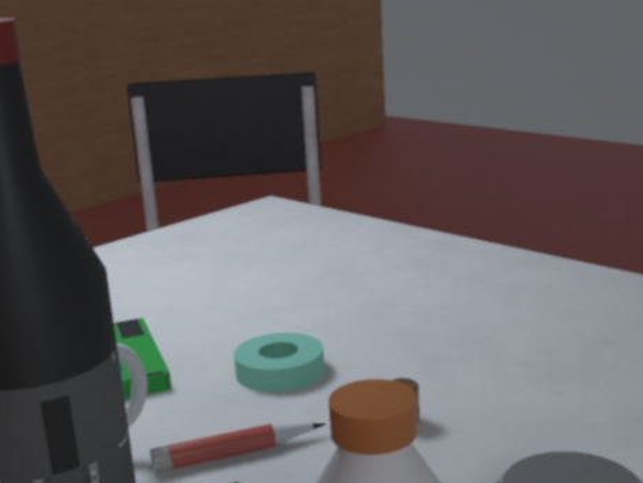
As seen in the photo, which lies farther from the camera: the bottle at (31, 349) or pixel (209, 103)?

pixel (209, 103)

As seen in the photo, which lies farther from the camera: pixel (380, 330) or pixel (80, 338)?

pixel (380, 330)

As seen in the photo, which lies farther from the camera: the marker at (225, 444) or pixel (60, 436)?

the marker at (225, 444)

As seen in the photo, which lies farther from the camera: pixel (24, 420) or pixel (130, 415)?

pixel (130, 415)

What distance separates pixel (314, 426) from the camera? Round it. Spell it out.

sixty-six centimetres

How far is the bottle at (31, 349) located from the marker at (225, 444)? Round it. Spell it out.

twenty-five centimetres

What is the true 3D distance from pixel (60, 436) to pixel (80, 338)? Round it. Spell it out.

four centimetres

